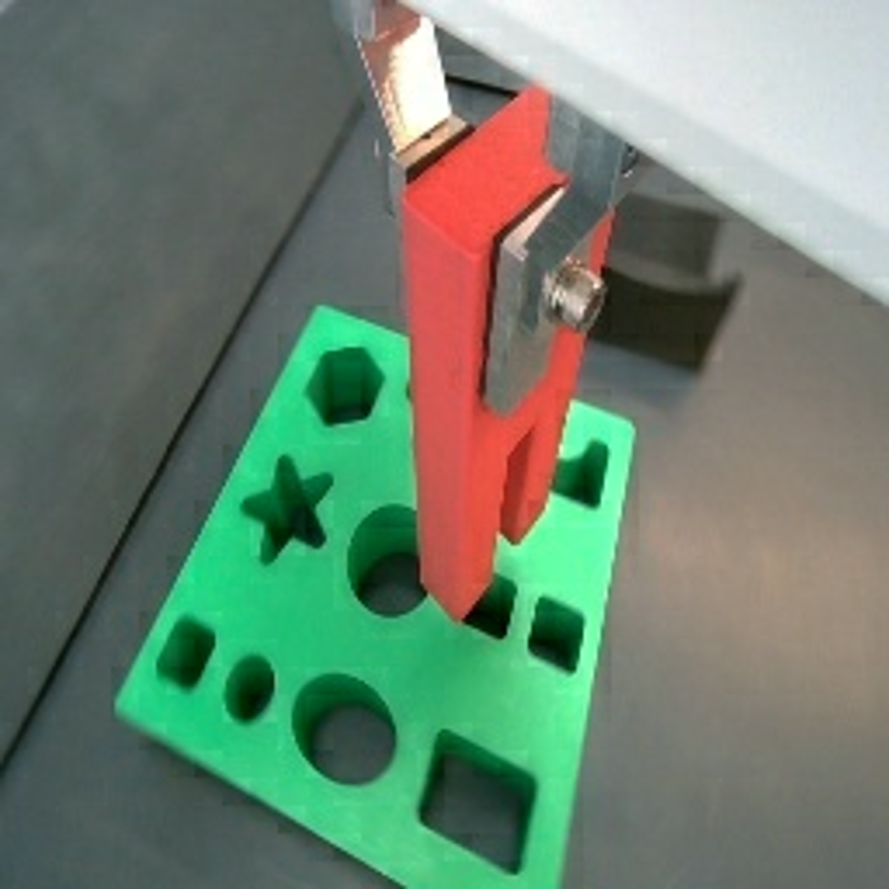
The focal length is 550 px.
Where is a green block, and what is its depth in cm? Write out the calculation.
Position in the image: (269, 637)
Opposite edges: (202, 535), (592, 682)
Size in the image = √((592 - 202)² + (682 - 535)²) = 417 px
Physical size ≈ 22.7 cm
Distance from the camera = focal length × physical size / size in the image = 550 × 22.7 / 417 = 29.9 cm
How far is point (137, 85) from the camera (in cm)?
39.9
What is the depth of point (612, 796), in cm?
30.2
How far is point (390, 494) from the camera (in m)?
0.328
